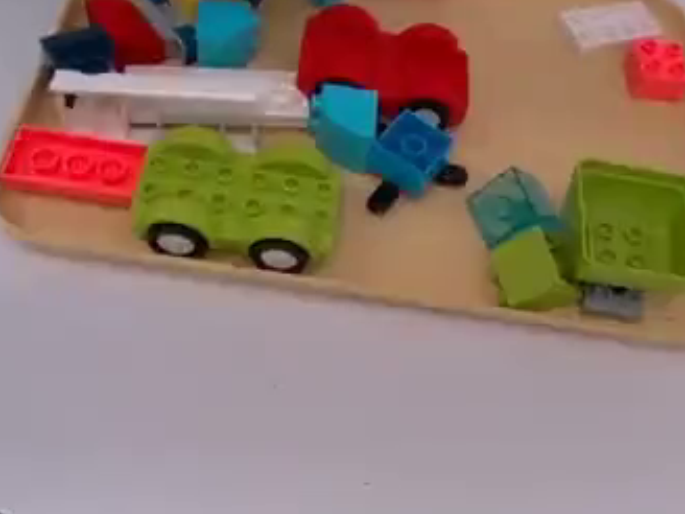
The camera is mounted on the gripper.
Input: camera to the tan shallow tray at pixel 504,95 longer than camera to the surface at 387,354? Answer yes or no.
Output: Yes.
Input: What distance separates the surface at 99,21 from the camera? Tell me briefly.
Output: About 43.3 cm.
Input: Between the surface at 285,421 and the tan shallow tray at pixel 504,95, how far is it? Answer in a sentence.
Output: It's about 23.8 cm.
Input: Distance of the surface at 264,21 relative to the surface at 99,21? Tell me briefly.
Output: Roughly 10.0 cm.
Input: Between the surface at 387,354 and the surface at 577,475, what's the distance? Tell me briefly.
Output: Somewhere around 10.3 cm.
